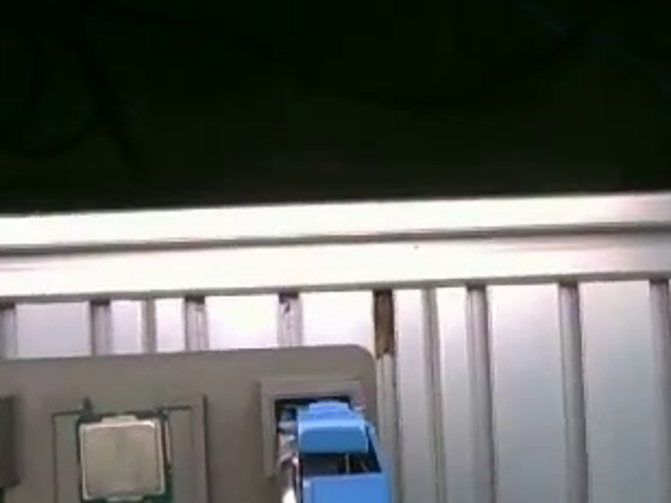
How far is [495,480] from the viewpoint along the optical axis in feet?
1.180

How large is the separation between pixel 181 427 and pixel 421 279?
4.62 inches

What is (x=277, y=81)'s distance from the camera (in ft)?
3.987

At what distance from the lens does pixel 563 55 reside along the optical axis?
4.063 feet

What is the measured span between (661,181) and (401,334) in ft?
3.147

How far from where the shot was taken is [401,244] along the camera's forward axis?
1.213ft

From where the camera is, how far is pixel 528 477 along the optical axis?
360 millimetres

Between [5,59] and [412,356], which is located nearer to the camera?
[412,356]

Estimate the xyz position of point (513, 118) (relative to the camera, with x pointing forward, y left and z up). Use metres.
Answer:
(1.220, -0.245, 0.182)

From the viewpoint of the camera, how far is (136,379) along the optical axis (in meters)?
0.346

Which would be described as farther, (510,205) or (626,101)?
(626,101)

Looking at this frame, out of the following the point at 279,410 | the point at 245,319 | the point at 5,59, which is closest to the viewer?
the point at 279,410

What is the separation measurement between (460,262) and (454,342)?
34 mm

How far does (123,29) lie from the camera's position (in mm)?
1216

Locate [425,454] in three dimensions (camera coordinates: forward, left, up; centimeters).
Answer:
(35.8, -3.8, -8.5)

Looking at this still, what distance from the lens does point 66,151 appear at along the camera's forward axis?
1.189m

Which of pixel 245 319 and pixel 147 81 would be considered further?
pixel 147 81

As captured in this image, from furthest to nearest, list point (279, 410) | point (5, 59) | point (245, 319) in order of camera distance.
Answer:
point (5, 59), point (245, 319), point (279, 410)

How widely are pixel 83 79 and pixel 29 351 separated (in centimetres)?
92.4

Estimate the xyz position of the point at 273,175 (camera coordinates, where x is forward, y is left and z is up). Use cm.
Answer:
(119.4, 8.6, 10.3)

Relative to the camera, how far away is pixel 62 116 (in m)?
1.197

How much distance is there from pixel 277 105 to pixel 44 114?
1.058 ft

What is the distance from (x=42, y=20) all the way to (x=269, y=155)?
37.0 centimetres
